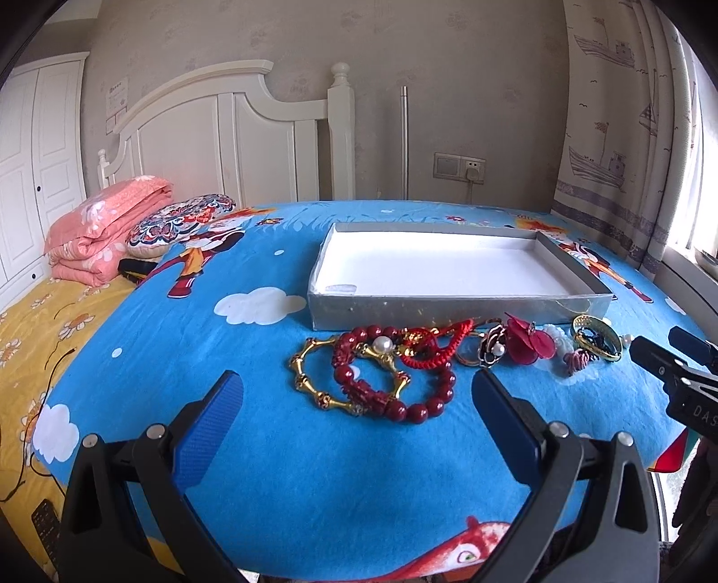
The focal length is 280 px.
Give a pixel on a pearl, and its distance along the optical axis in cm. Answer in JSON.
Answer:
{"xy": [382, 345], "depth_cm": 18.4}

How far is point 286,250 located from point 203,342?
183mm

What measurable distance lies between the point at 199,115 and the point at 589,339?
50.81 inches

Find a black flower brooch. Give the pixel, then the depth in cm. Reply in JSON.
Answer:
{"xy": [491, 345], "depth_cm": 16.6}

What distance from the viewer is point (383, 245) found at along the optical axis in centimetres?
33.9

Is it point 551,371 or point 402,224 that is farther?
point 402,224

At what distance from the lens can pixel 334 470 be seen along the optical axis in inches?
4.66

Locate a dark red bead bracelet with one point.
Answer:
[404, 403]

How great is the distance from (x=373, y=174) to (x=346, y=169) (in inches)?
4.11

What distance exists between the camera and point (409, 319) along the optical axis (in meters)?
0.20

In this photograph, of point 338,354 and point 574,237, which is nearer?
point 338,354

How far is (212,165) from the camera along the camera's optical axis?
907 mm

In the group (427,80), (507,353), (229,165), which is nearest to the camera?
(507,353)

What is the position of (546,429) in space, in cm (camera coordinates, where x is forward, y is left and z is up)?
(6.1, -5.6, -4.0)

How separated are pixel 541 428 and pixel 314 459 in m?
0.11

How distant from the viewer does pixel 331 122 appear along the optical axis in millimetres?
750

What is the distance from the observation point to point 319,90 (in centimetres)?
75.4

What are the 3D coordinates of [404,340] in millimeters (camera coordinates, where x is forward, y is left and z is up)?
(184, -32, -30)

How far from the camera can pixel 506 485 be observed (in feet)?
0.33

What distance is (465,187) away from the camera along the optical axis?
0.84 m
